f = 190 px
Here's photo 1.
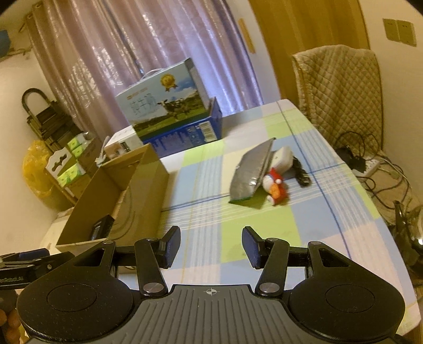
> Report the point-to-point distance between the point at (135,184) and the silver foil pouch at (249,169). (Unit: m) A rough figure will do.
0.26
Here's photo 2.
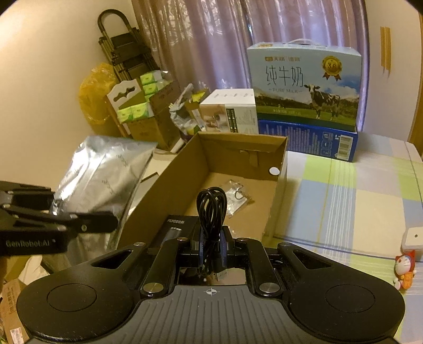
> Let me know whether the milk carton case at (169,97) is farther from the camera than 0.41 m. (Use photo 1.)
yes
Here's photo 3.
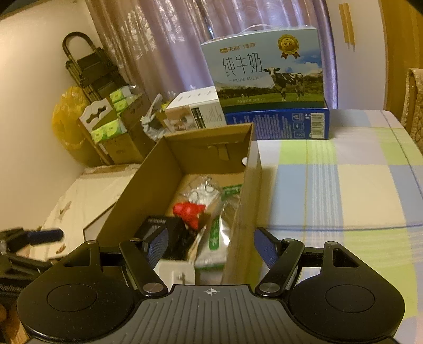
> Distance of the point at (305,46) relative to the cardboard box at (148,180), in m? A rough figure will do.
0.44
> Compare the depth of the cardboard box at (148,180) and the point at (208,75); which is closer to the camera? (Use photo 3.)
cardboard box at (148,180)
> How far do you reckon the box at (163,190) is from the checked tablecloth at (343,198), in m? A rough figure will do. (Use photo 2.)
0.39
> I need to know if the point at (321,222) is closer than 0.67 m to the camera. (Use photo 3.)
yes
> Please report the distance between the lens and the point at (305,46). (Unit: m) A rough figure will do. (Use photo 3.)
0.31
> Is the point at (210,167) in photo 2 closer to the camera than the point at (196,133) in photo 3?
no
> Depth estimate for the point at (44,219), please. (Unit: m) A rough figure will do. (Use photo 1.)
1.27
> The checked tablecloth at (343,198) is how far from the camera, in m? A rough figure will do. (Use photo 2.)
0.37
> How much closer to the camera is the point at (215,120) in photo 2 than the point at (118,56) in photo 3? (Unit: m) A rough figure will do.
0.75
